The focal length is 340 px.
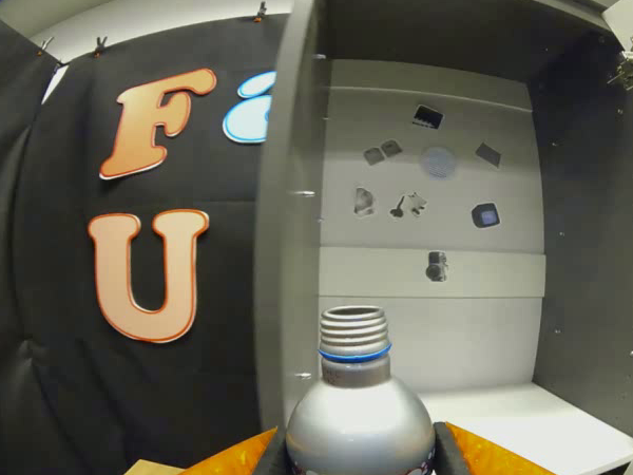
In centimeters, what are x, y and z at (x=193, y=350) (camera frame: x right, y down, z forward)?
(-26.0, 25.4, 62.5)

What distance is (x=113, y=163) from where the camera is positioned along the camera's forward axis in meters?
0.704

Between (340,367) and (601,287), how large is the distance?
15.61 inches

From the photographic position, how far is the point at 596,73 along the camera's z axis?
0.946 ft

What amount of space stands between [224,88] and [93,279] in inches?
23.31

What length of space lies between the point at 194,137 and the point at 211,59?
0.285 meters

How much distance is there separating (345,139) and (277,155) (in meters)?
0.343

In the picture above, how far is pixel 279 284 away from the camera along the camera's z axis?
0.186 meters

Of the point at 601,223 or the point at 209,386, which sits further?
the point at 209,386

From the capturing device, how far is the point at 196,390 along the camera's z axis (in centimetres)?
61.5

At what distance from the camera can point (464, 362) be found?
43.5 centimetres

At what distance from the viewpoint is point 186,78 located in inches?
29.06

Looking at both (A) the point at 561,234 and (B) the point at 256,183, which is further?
(B) the point at 256,183

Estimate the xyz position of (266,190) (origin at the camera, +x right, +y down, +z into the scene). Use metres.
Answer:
(-0.029, -0.031, 0.191)

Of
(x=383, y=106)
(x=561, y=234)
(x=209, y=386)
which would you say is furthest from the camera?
(x=209, y=386)

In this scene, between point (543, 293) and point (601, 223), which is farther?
point (543, 293)

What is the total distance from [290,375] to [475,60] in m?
0.598

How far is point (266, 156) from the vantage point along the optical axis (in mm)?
194

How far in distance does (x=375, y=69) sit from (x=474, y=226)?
0.356m

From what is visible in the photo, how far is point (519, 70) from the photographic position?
17.99 inches

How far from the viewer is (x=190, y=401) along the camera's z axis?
61.5 centimetres

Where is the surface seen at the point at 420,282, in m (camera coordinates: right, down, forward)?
(0.146, 0.071, 0.455)

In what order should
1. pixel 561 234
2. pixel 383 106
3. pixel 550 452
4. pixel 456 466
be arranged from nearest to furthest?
pixel 456 466, pixel 550 452, pixel 561 234, pixel 383 106
